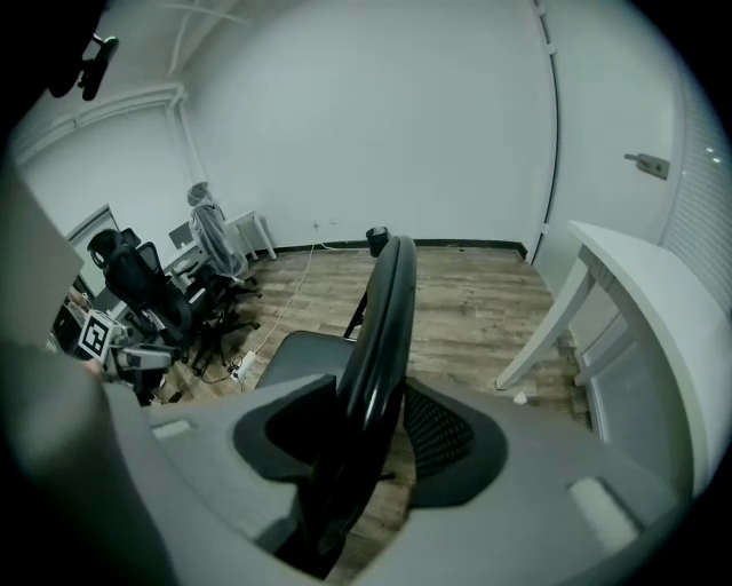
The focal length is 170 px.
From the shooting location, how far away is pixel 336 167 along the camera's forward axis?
1.42 m

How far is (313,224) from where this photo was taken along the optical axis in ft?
6.38

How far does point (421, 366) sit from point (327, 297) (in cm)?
91.4

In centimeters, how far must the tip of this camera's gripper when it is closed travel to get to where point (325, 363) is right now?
46.7

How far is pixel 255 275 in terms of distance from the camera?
6.716 ft

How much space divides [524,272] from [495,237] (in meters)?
0.44

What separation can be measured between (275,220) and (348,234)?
41.62 inches

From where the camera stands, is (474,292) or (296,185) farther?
(296,185)

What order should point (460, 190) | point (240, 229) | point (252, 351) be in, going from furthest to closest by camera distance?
1. point (240, 229)
2. point (460, 190)
3. point (252, 351)

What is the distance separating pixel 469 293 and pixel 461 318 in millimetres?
253

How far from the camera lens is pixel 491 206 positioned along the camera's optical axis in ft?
4.05

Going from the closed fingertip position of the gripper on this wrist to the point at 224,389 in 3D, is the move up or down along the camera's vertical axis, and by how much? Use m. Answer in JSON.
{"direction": "down", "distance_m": 0.606}

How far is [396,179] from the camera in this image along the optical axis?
1.36m

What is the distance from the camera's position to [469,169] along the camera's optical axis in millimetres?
1106

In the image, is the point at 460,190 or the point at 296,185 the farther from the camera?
the point at 296,185

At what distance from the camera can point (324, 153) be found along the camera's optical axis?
1.35 meters

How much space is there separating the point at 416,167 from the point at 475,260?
0.96m

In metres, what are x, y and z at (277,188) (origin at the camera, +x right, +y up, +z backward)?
(-1.044, 1.219, -1.710)

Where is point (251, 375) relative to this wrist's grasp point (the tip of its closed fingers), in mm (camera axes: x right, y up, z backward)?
(-753, -499, -840)

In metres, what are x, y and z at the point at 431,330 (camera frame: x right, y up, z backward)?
(0.393, -0.229, -0.987)

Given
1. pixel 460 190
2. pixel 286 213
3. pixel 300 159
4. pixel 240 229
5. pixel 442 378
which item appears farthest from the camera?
pixel 240 229

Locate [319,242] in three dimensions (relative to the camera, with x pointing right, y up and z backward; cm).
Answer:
(-59.1, 63.4, -209.0)

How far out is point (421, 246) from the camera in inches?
68.50

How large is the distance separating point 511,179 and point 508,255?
70.2cm

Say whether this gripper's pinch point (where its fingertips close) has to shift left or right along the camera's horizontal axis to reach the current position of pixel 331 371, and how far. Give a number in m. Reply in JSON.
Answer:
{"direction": "left", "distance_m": 0.101}

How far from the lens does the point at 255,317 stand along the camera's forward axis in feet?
4.57

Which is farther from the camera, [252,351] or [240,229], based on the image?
[240,229]
